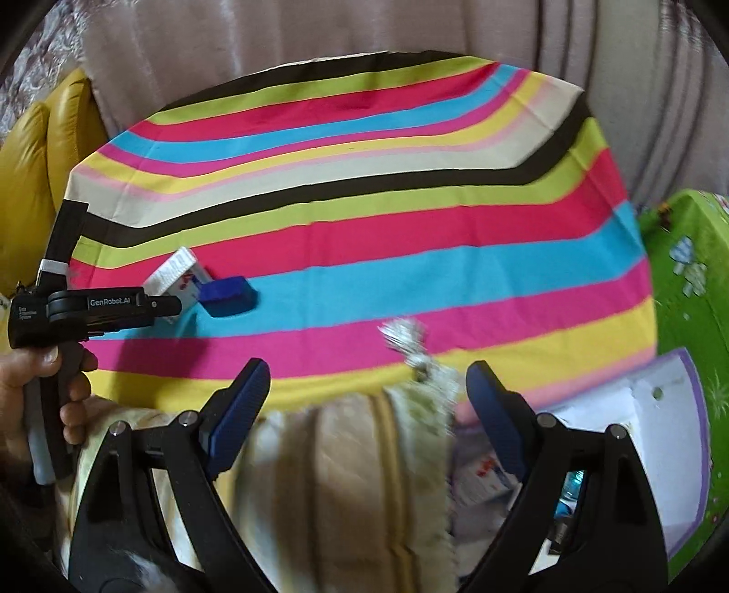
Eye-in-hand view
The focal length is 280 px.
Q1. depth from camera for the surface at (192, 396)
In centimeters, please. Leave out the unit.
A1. 19

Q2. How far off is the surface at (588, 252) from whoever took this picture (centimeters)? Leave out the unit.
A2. 25

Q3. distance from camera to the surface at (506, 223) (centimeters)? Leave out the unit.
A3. 28

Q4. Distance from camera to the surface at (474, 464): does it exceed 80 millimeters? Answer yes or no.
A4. Yes

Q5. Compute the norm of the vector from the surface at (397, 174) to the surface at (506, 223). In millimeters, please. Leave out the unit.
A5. 155

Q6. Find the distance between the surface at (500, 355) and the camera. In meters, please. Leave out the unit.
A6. 0.19

